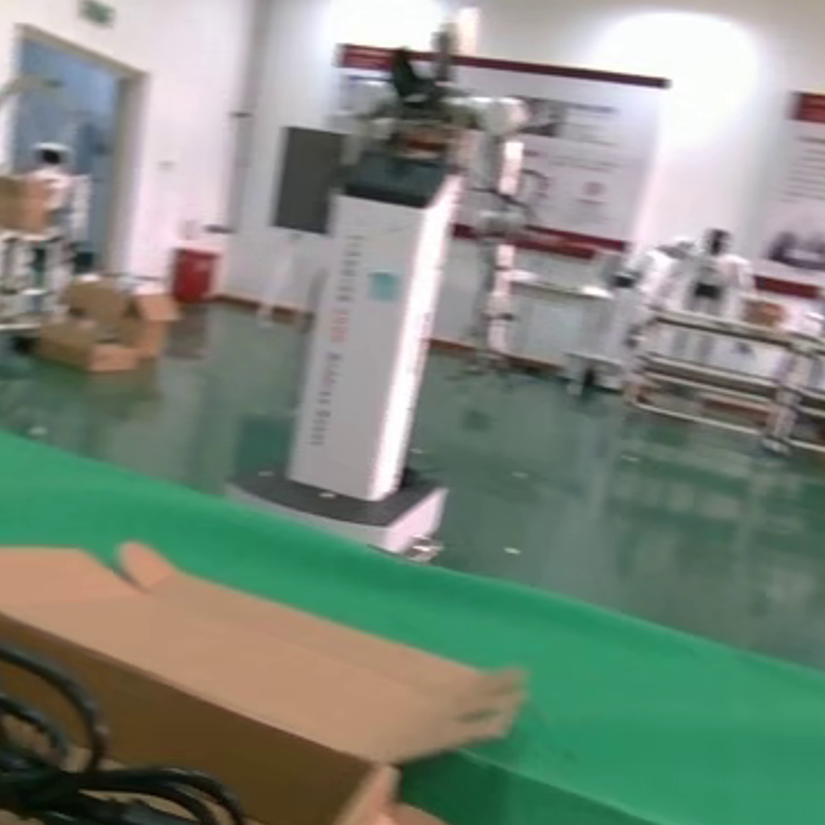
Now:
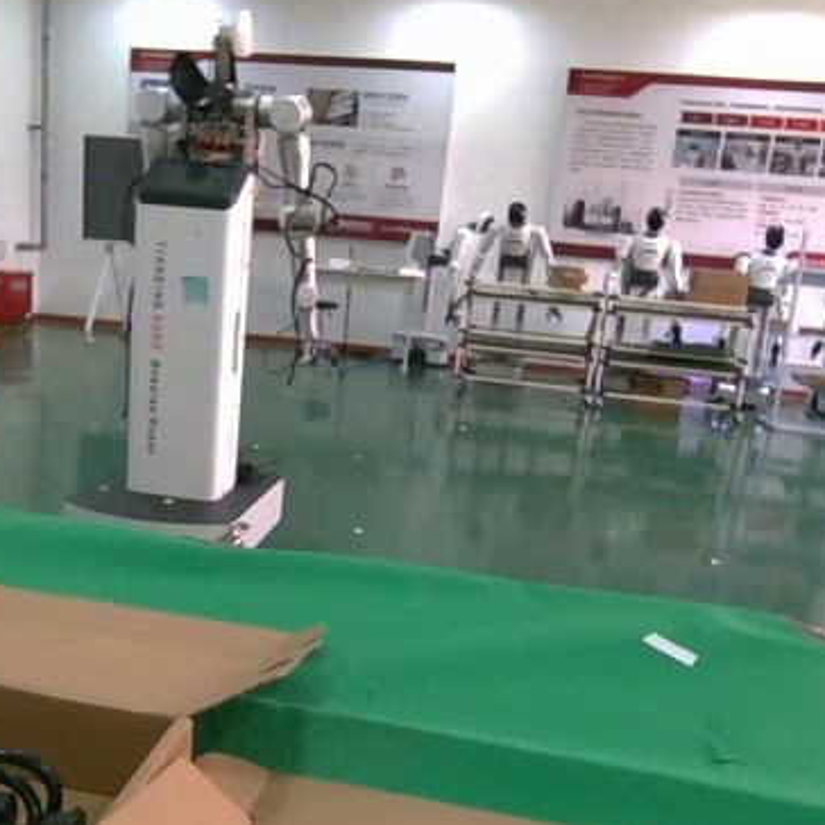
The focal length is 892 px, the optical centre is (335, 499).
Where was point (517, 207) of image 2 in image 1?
[719, 234]
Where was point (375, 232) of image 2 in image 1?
[560, 246]
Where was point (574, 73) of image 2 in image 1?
[801, 98]
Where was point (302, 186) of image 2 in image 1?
[504, 192]
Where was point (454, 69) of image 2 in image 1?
[668, 85]
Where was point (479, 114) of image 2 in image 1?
[689, 134]
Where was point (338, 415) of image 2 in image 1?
[500, 429]
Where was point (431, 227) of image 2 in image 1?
[620, 247]
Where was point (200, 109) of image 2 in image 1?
[414, 106]
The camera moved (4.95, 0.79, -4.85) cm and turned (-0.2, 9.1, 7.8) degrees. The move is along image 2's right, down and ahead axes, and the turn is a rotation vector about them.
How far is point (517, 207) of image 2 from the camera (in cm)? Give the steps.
Match in image 1: (719, 234)
Lens distortion: small
With the camera's turn undone = (719, 234) rotated by (0.2, -9.1, -7.8) degrees = (524, 206)
Parallax in x = 524 - 517 = 7 px, too small to triangulate
Estimated depth ≈ 608.7 cm
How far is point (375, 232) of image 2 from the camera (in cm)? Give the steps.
Match in image 1: (560, 246)
Lens distortion: small
With the camera's turn undone = (560, 246) rotated by (0.2, -9.1, -7.8) degrees = (379, 231)
Parallax in x = 379 - 375 = 4 px, too small to triangulate
Estimated depth ≈ 649.1 cm
